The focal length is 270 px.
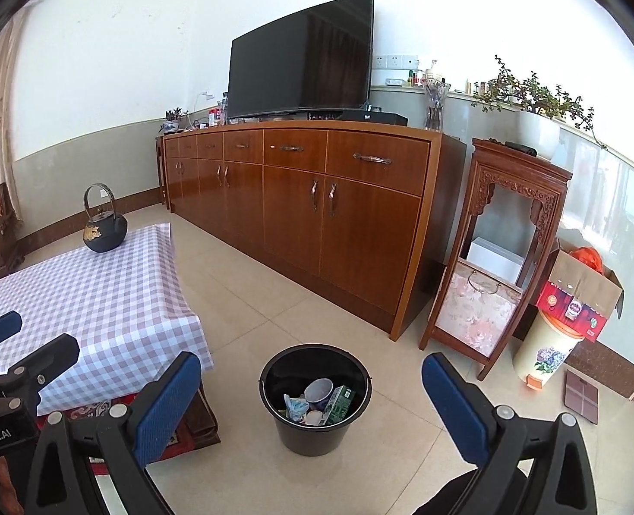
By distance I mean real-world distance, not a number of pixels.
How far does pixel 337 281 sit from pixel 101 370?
92.0cm

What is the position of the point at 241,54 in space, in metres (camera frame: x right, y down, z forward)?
(-0.512, -1.445, 1.402)

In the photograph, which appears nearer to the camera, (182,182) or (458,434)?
(458,434)

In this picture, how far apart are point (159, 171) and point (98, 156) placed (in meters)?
0.739

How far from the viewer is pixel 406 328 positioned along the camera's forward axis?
40.64 inches

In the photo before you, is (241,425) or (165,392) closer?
(165,392)

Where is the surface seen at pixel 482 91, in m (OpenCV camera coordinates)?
(0.688, -0.709, 0.786)

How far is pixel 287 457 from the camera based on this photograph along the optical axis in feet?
1.792

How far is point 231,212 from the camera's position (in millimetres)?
1505

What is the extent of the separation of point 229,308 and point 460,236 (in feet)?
3.115

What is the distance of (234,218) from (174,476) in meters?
1.338

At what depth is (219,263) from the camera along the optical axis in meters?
1.447

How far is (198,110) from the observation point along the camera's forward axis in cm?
217.5

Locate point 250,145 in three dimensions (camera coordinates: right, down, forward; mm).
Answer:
(-319, -556, 1193)

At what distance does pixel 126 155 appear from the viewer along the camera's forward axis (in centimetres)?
208.7

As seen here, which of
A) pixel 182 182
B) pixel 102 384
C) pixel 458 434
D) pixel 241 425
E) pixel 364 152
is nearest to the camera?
pixel 458 434

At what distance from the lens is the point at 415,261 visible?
2.716 feet

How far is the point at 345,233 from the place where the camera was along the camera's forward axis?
0.990 meters

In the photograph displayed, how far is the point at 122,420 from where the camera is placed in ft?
0.173

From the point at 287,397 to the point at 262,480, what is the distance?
0.247 m

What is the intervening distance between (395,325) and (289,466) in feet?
2.074

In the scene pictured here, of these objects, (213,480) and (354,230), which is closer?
(213,480)

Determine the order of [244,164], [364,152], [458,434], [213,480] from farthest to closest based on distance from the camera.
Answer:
1. [244,164]
2. [364,152]
3. [213,480]
4. [458,434]
